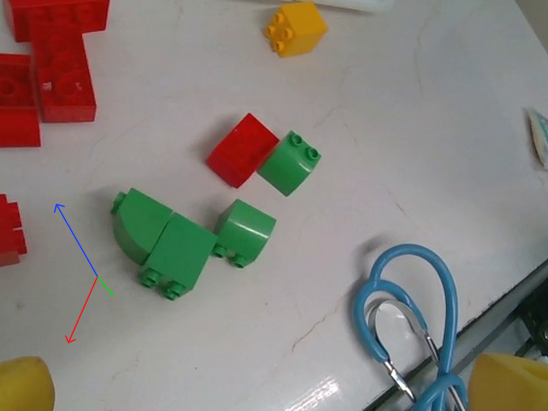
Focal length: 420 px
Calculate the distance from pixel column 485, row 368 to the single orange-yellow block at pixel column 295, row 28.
329mm
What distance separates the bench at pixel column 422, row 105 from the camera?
457mm
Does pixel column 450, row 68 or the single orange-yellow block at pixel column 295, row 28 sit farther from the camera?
pixel column 450, row 68
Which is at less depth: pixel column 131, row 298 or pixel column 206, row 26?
pixel column 131, row 298
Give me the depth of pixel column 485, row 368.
88mm
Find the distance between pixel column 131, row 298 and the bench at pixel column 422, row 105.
359mm
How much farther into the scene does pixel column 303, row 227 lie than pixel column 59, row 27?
62mm
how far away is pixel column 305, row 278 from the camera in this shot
317mm
